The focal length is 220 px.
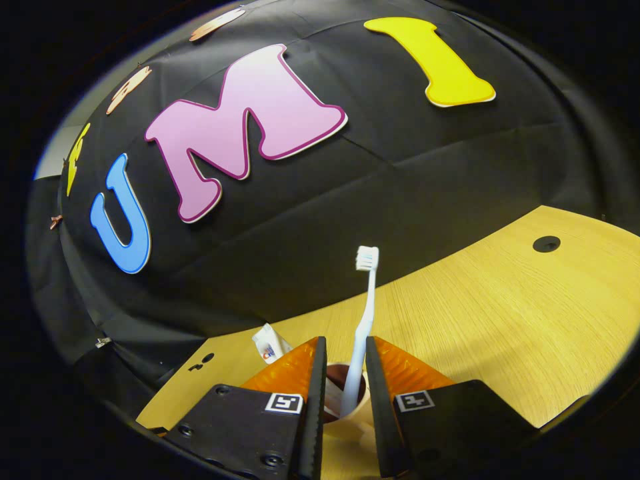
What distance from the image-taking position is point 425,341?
0.676 ft

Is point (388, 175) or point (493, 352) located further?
point (388, 175)

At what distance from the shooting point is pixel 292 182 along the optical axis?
317 mm

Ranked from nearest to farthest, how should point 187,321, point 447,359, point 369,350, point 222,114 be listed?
point 369,350, point 447,359, point 222,114, point 187,321

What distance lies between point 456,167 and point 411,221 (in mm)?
134

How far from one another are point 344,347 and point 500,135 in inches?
19.50

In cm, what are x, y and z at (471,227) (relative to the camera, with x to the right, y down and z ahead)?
(27.6, -2.8, 31.7)

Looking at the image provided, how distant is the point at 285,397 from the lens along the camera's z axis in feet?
0.205

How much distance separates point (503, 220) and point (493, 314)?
25.0 cm

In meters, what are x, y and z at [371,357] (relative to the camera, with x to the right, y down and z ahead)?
(0.028, 0.078, 0.104)

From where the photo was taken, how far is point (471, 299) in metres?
0.222

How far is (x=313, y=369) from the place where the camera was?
94 mm

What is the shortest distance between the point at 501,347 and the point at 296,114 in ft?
1.427

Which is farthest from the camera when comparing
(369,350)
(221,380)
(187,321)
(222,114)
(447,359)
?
(187,321)

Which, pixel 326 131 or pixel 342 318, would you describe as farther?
pixel 342 318

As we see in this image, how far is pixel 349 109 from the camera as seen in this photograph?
0.266 metres

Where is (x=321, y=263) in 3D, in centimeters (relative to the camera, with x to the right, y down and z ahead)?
(0.1, 4.8, 37.6)

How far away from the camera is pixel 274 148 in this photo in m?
0.298

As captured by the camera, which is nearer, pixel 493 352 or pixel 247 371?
pixel 493 352

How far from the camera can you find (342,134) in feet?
0.927

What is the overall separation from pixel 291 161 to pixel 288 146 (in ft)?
0.091

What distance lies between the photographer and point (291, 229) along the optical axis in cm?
35.0

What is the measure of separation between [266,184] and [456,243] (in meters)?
0.353
